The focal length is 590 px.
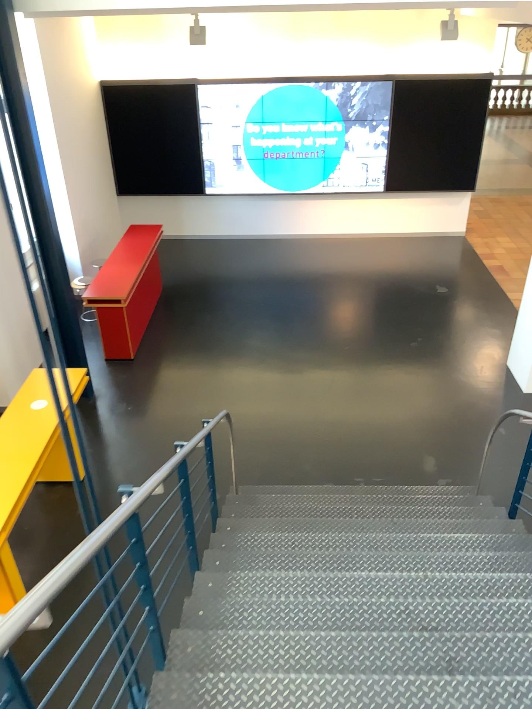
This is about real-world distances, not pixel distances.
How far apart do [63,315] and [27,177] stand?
1.19 ft

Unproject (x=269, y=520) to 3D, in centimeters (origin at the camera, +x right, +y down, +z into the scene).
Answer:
(3, 123, 419)

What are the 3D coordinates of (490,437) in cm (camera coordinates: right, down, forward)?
(178, 72, 466)

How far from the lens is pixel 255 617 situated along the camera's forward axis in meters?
2.72

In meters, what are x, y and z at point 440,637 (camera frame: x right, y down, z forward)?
(0.76, 1.25, 2.55)

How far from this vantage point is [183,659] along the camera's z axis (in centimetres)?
233

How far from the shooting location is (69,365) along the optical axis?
5.28ft

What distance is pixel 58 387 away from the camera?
163 cm

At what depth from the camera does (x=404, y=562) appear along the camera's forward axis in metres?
3.39

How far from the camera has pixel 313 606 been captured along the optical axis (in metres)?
2.84

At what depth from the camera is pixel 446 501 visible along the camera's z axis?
4625 millimetres

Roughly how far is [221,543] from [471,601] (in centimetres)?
154

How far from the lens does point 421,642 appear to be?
8.20 ft

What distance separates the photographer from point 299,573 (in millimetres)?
3254
